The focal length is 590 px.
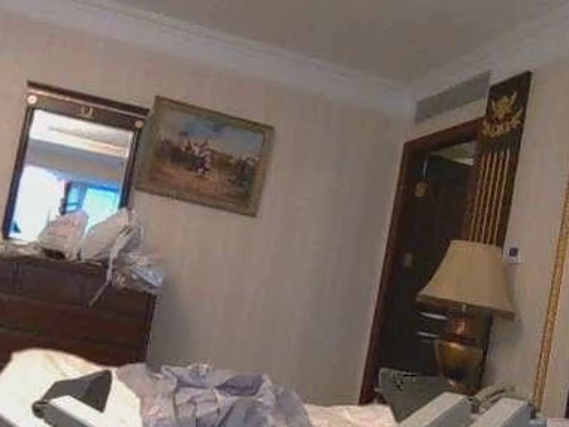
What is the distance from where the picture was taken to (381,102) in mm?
4324

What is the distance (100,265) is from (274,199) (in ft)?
4.338

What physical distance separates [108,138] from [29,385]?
2.530 m

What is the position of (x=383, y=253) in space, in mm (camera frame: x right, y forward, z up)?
(686, 4255, -284)

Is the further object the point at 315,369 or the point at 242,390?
the point at 315,369

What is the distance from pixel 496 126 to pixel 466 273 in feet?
3.209

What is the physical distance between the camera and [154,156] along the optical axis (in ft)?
12.290

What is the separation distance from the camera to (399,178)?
4.269 metres

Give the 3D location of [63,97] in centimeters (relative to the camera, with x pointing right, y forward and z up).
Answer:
(-135.1, 350.9, 71.1)

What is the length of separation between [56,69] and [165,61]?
2.266 feet

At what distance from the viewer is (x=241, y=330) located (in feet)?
12.701

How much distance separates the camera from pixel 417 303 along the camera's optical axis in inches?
155.37

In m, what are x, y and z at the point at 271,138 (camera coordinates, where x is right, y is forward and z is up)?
(-0.098, 4.020, 0.506)

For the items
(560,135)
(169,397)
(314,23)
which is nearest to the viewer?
(169,397)

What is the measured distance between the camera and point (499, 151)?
3291 millimetres

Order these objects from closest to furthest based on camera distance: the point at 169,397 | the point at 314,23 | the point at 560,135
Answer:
the point at 169,397
the point at 560,135
the point at 314,23

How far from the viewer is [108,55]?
12.096 feet

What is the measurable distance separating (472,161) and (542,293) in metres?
1.233

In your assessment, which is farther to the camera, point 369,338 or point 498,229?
point 369,338

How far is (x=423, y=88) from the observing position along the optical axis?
4184mm

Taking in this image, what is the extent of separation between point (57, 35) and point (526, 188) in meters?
2.832

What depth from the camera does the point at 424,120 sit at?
13.658ft

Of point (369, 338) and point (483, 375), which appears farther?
point (369, 338)
